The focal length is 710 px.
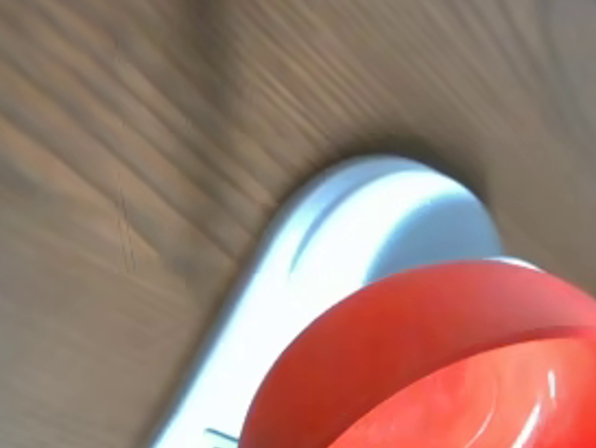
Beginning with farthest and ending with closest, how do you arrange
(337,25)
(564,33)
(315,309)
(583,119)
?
1. (583,119)
2. (564,33)
3. (337,25)
4. (315,309)

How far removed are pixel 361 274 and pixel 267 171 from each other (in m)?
0.064

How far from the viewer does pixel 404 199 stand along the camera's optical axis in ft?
1.091

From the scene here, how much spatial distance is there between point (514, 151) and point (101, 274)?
10.38 inches

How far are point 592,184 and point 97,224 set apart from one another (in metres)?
0.350

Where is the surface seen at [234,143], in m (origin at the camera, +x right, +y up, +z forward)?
(-0.029, 0.036, 0.316)

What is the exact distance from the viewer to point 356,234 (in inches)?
12.49

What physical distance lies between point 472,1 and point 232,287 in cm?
20.2

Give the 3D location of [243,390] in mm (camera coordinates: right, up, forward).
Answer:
(-25, -75, 316)

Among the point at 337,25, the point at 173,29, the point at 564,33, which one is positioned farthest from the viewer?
the point at 564,33

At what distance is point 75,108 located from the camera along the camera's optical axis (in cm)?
27.0

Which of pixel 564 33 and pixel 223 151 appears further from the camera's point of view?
pixel 564 33

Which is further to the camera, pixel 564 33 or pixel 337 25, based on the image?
pixel 564 33

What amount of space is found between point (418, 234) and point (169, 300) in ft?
0.398

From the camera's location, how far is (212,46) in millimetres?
301

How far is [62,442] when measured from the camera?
0.962ft

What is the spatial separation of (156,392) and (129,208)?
86 millimetres

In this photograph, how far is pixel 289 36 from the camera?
0.323 m

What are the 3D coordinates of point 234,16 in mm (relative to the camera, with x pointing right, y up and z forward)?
(-28, 88, 305)

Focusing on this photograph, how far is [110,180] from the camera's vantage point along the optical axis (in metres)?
0.285

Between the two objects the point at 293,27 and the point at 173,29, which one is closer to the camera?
the point at 173,29

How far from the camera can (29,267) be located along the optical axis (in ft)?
0.889

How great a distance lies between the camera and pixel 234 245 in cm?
32.7
